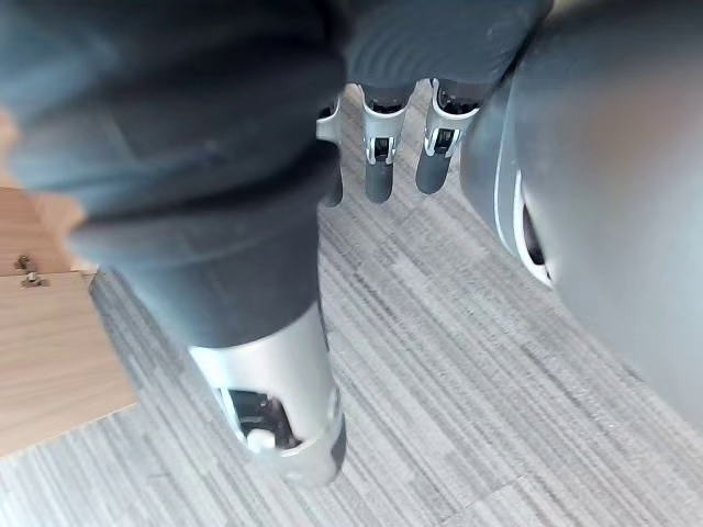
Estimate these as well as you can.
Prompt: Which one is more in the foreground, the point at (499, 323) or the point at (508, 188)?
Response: The point at (508, 188)

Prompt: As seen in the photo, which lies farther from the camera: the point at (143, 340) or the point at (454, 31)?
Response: The point at (143, 340)

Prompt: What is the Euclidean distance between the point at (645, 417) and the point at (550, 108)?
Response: 24.1 inches

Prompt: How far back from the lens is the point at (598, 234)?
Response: 2.6 inches

